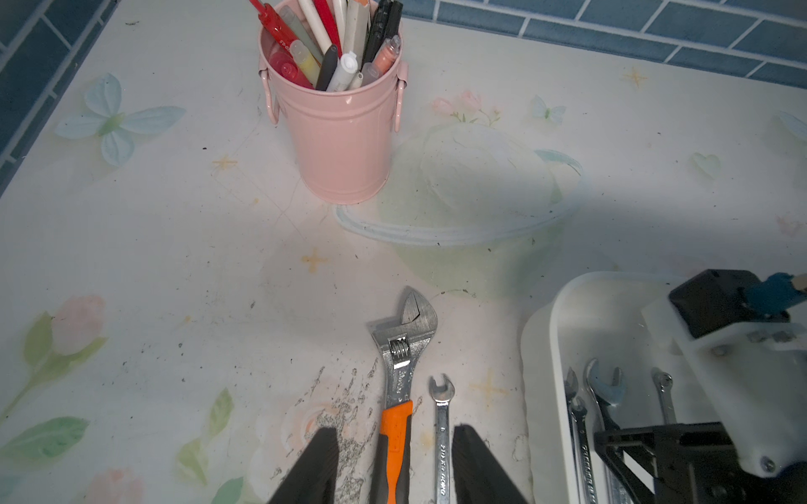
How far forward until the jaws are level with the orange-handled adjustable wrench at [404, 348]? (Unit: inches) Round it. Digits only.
5
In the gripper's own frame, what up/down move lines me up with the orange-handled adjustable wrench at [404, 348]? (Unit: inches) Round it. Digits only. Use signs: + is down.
3
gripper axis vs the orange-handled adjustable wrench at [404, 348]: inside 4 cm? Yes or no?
no
